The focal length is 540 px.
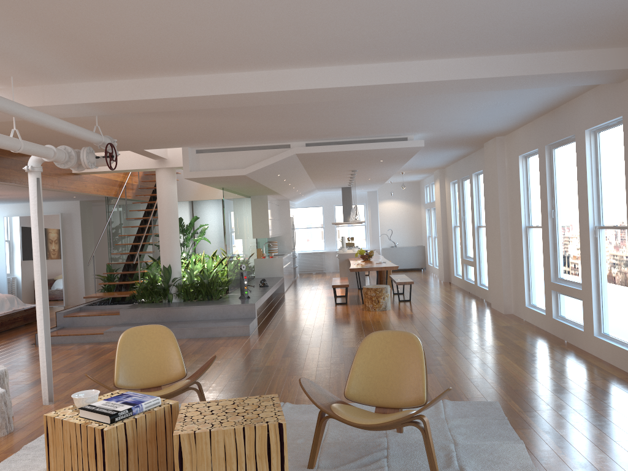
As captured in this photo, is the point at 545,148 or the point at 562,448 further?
the point at 545,148

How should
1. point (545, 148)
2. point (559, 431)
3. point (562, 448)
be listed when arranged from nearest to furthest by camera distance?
point (562, 448), point (559, 431), point (545, 148)

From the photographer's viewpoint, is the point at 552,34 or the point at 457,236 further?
the point at 457,236

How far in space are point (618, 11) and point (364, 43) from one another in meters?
1.69

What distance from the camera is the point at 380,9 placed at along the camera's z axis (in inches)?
132

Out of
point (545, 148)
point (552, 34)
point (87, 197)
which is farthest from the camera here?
point (87, 197)

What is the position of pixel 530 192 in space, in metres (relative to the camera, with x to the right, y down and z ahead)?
(3.02, -0.59, 7.59)

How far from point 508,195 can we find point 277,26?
5694mm

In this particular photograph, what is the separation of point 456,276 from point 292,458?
9337 millimetres

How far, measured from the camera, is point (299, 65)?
441 cm

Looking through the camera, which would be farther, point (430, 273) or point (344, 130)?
point (430, 273)

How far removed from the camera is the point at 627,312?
509 cm

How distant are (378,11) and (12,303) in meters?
9.04

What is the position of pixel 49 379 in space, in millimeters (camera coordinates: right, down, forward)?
(-2427, 1328, 5001)

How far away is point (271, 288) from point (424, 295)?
10.2 ft

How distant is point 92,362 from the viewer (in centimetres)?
649

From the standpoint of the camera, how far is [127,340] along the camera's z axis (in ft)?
14.4

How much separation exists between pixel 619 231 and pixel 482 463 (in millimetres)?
3006

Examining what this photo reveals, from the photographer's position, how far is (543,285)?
719 cm

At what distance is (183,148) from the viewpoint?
7.73m

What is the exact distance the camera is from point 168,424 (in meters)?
3.07

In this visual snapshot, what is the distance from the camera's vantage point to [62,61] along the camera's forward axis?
13.2ft

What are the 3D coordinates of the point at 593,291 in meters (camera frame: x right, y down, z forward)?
(2.89, 0.57, 5.62)
